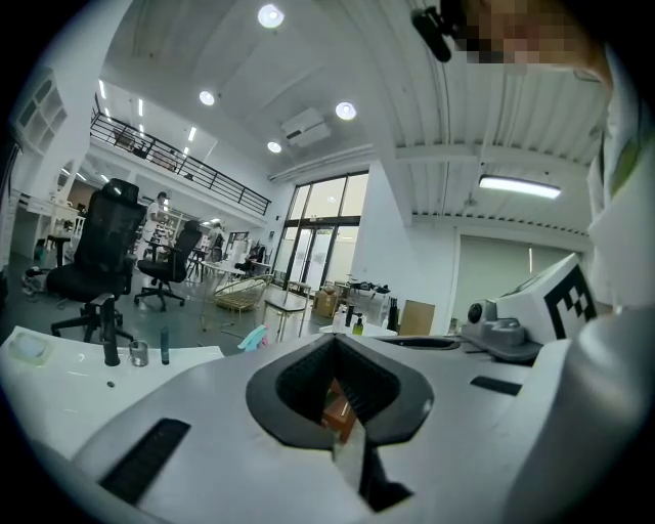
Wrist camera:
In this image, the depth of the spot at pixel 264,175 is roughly 574cm.
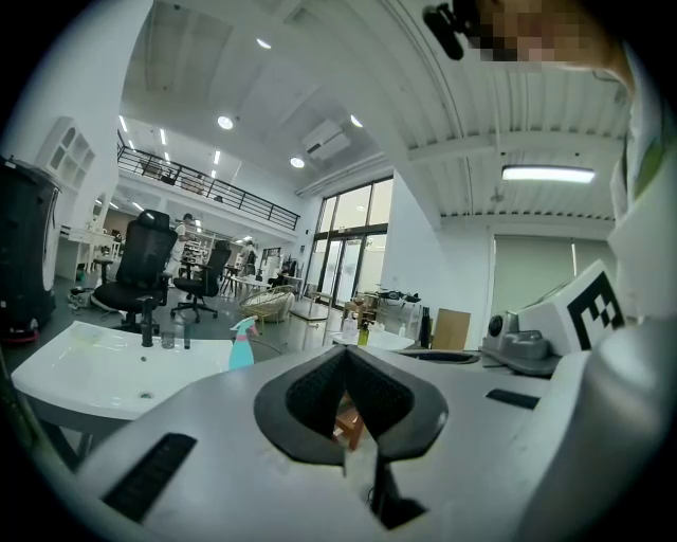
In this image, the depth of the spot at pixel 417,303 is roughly 270cm.
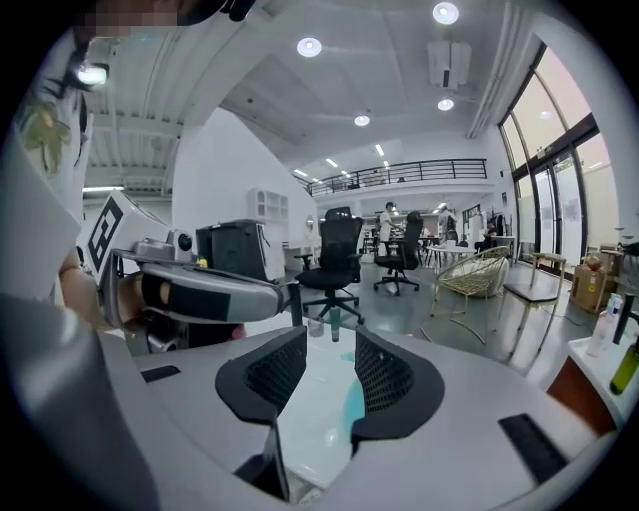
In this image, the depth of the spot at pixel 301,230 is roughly 428cm.
